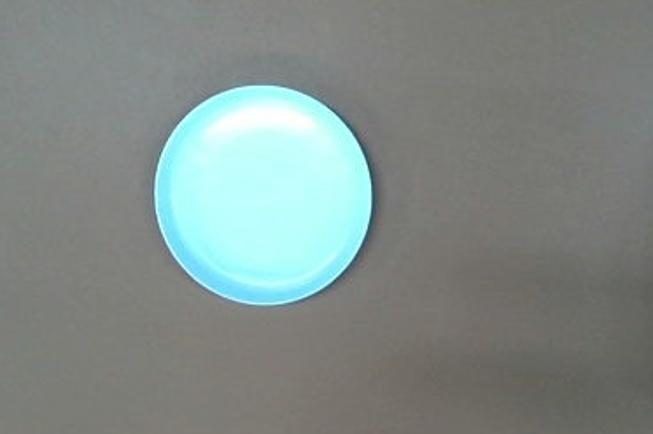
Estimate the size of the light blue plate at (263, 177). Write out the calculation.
True span: about 18.5 cm
Opposite edges: (154, 195), (372, 195)
Apparent span = 372 - 154 = 218 px
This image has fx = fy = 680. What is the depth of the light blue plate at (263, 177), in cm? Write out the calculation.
Distance = focal length * true span / apparent span = 680 * 18.5 / 218 = 57.7 cm
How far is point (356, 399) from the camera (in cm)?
61.8
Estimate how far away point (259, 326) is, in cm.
61.1
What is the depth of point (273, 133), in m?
0.576
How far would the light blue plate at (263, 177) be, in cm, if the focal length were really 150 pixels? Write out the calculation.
Distance = focal length * true span / apparent span = 150 * 18.5 / 218 = 12.7 cm
